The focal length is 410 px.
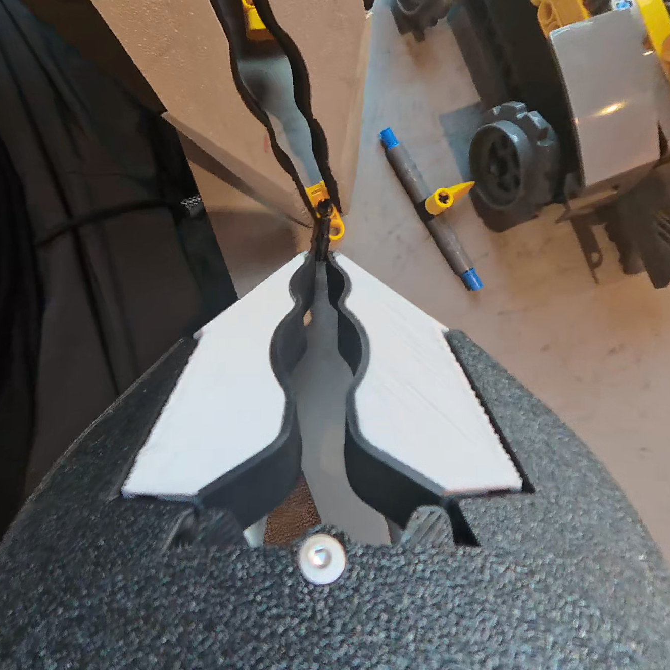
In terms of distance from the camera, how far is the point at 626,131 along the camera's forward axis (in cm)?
10.6

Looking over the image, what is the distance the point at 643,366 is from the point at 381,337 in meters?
0.138

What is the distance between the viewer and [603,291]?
169mm

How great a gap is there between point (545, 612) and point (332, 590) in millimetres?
25

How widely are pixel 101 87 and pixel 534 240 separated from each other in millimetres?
278

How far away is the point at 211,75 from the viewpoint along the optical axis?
101 millimetres

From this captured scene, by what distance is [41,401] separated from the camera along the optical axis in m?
0.230

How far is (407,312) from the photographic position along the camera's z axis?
10.5cm

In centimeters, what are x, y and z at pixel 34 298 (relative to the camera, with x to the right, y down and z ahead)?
(-16.8, -2.2, 22.2)

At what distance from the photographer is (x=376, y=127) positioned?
158 millimetres

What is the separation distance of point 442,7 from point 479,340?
124mm

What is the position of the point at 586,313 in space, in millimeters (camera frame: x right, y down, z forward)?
(102, -10, 169)

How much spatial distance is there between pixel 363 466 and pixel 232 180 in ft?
0.401

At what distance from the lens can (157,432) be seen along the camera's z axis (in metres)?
0.074

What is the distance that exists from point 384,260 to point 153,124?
22.0cm

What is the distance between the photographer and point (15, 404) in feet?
0.730

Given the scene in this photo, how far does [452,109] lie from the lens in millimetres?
161

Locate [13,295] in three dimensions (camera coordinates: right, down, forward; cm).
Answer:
(-17.5, -2.3, 21.5)
